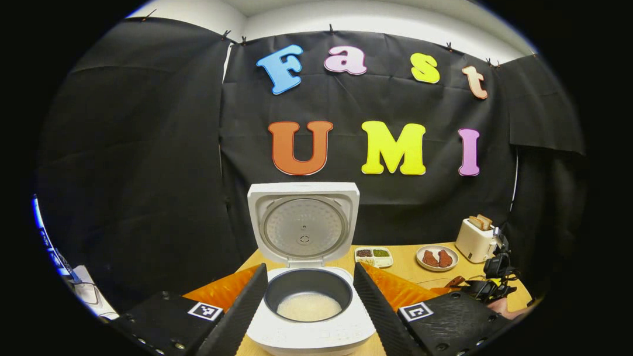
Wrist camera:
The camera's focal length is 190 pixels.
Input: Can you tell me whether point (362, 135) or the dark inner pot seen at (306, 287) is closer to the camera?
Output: the dark inner pot seen at (306, 287)
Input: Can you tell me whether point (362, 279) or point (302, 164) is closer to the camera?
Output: point (362, 279)
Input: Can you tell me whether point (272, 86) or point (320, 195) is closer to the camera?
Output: point (320, 195)
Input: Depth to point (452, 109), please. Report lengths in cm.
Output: 73.9 cm
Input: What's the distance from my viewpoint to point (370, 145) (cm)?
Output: 82.9 cm
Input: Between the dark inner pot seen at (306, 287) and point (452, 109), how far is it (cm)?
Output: 111.2 cm
